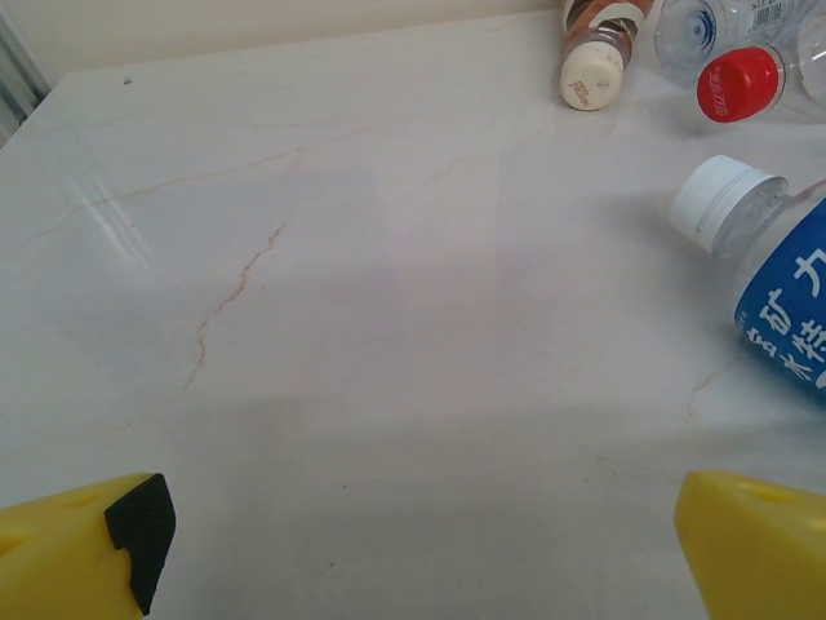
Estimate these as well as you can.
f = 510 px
Question: In gripper-forward terms, how far away is the red cap from the tips in centimeters? Answer in a sentence.
Answer: The fingertips would come level with the red cap after a forward move of 17.3 cm.

Question: Robot: what's my move to the blue-labelled bottle at (736,209) in my own frame, on all axes in centimeters? Answer in a sentence.
Answer: The move that takes the tool tip to the blue-labelled bottle at (736,209), in its own frame, is 10.5 cm right, 2.9 cm up and 9.7 cm forward.

Question: L/R offset to the red cap from the tips in centimeters? Answer in a sentence.
Answer: The lateral move that lines the hand up with the red cap is 14.0 cm right.

Question: My hand camera: how far up or down to the red cap from my aim in centimeters? Answer in a sentence.
Answer: Aligning the fingers with the red cap, as seen in the wrist camera, takes a vertical move of 6.5 cm up.

